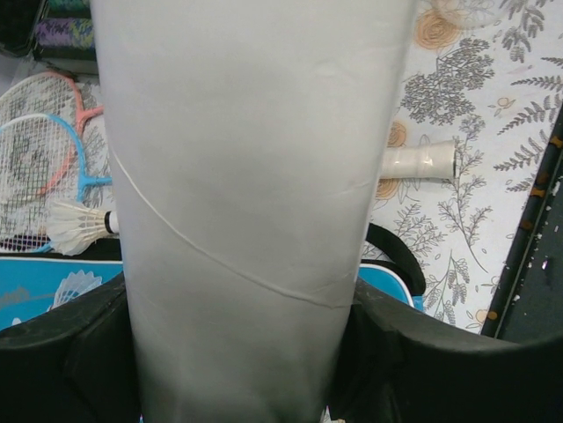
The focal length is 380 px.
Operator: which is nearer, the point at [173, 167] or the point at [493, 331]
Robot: Going with the point at [173, 167].
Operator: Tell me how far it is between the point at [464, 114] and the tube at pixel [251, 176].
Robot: I'd say 32.7 cm.
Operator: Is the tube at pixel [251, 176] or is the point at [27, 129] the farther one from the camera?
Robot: The point at [27, 129] is further away.
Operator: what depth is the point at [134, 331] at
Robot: Somewhere near 9.0 cm.
